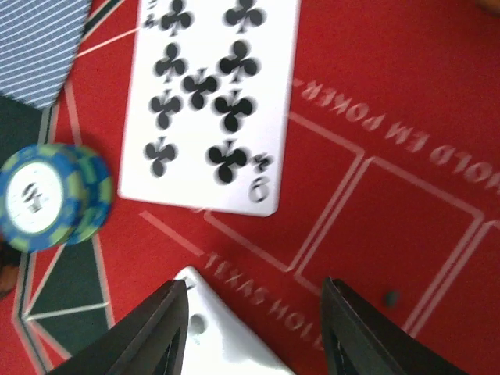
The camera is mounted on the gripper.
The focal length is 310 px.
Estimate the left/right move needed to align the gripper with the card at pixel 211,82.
1.6 centimeters to the left.

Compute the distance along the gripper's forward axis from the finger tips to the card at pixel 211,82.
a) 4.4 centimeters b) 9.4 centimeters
a

